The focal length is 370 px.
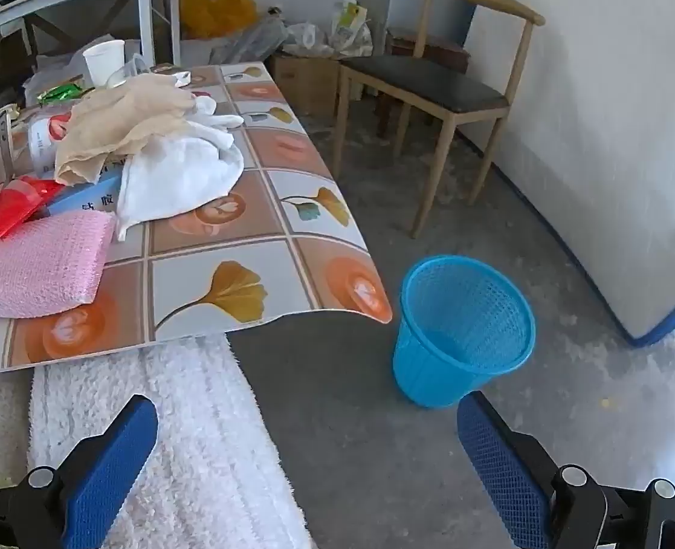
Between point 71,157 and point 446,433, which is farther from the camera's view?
point 446,433

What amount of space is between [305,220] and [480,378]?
42.2 cm

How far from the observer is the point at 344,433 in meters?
0.63

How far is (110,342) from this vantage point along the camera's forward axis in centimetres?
17.8

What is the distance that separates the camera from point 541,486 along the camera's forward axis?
64 mm

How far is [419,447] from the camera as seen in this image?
0.63 meters

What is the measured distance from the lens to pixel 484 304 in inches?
26.05

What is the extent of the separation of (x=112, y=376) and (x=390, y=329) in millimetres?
662

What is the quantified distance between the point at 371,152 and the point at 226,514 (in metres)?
1.33

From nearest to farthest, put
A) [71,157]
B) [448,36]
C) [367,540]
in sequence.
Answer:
[71,157] < [367,540] < [448,36]

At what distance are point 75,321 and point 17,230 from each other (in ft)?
0.40

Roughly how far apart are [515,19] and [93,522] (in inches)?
67.25

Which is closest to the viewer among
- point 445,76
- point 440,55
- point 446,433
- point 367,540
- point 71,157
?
point 71,157

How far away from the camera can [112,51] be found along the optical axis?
470 mm

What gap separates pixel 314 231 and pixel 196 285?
9.5 cm

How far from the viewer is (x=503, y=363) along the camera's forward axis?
59.6 cm

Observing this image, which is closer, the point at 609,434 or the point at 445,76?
the point at 609,434

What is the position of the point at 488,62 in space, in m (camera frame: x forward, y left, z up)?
(1.331, -0.665, 0.914)

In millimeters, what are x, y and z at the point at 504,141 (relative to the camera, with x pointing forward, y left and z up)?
(1317, -668, 530)

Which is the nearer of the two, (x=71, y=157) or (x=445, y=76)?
(x=71, y=157)

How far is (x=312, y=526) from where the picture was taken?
0.51 meters

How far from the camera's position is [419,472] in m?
0.59

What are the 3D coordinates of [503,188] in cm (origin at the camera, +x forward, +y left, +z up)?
(132.3, -64.3, 33.4)
